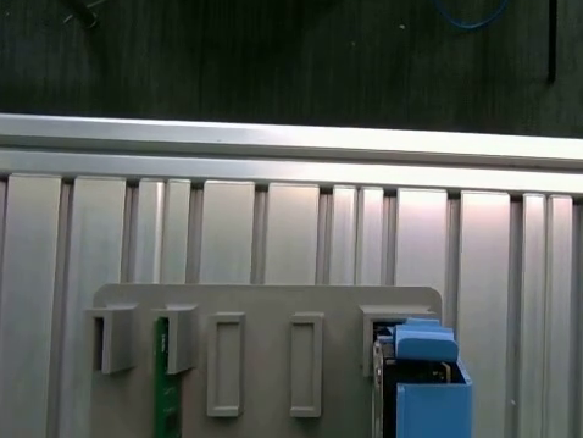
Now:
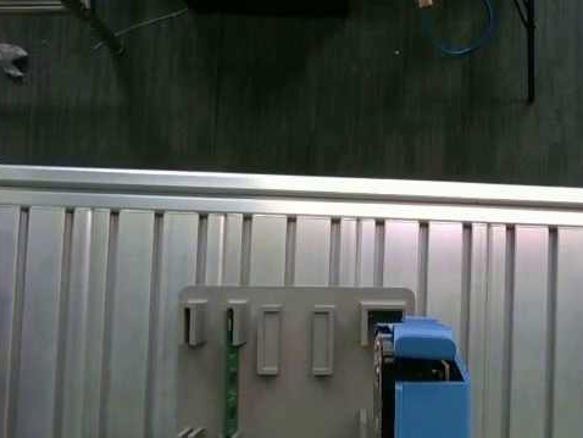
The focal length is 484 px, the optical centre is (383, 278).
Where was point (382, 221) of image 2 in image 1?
[393, 190]
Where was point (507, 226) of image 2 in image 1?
[574, 198]
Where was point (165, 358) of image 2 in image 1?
[74, 390]
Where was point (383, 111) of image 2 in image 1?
[387, 92]
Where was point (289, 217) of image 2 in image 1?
[258, 185]
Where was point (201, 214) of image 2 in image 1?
[130, 180]
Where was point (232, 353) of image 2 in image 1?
[168, 385]
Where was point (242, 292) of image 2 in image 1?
[187, 293]
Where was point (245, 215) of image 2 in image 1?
[194, 181]
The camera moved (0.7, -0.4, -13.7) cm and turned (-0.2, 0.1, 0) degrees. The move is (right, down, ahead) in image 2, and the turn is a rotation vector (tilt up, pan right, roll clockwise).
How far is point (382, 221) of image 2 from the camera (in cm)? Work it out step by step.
Match in image 1: (393, 190)
Lens distortion: small
Corrected for the turn = (393, 190) rotated by (0.2, -0.1, 0) degrees = (392, 188)
Parallax in y = 188 - 221 = -33 px
Pixels from centre = 188 - 278 = -90 px
Depth = (focal length * move down - pixels from centre * move ahead) / parallax = (484 * (-0.4) - (-90) * (-13.7)) / (-33) = (-193.6 - 1233) / (-33) = -1426.6 / (-33) = 43.2 cm
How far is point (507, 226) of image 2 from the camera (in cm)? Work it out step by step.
Match in image 1: (574, 198)
Lens distortion: small
Corrected for the turn = (574, 198) rotated by (0.2, -0.1, 0) degrees = (573, 196)
Parallax in x = 573 - 507 = 66 px
Pixels from centre = 573 - 383 = 190 px
Depth = (focal length * move right - pixels from centre * move ahead) / parallax = (484 * 0.7 - 190 * (-13.7)) / 66 = (338.8 - (-2603)) / 66 = 2941.8 / 66 = 44.6 cm
